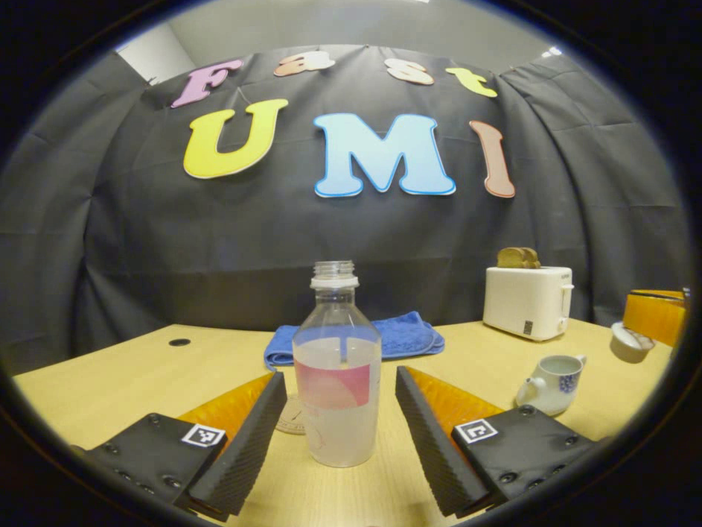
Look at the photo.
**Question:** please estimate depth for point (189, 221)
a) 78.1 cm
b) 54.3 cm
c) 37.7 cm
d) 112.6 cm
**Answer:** b)

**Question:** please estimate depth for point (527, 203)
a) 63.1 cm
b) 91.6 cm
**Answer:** a)

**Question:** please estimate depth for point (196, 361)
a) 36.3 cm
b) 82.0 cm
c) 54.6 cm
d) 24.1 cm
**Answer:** a)

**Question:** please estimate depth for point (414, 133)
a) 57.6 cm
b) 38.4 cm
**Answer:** a)

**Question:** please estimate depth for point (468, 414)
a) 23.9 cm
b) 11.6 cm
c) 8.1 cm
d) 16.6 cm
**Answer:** c)

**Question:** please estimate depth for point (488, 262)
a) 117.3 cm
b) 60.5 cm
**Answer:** b)

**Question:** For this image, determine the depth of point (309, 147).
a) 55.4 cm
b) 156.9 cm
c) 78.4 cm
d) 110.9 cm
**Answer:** a)

